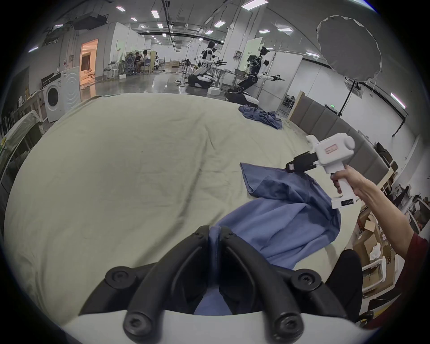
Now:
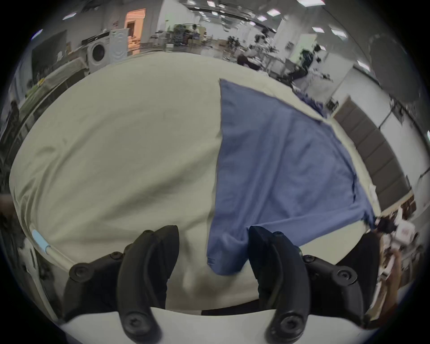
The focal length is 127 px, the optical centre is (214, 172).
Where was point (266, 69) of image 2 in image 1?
[218, 83]
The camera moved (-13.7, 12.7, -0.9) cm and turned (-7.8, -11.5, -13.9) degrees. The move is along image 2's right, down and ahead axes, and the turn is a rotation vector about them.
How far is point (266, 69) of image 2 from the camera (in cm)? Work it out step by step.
Same point in image 1: (218, 83)
Lens distortion: too large to triangulate
Depth by eye ≈ 285.0 cm
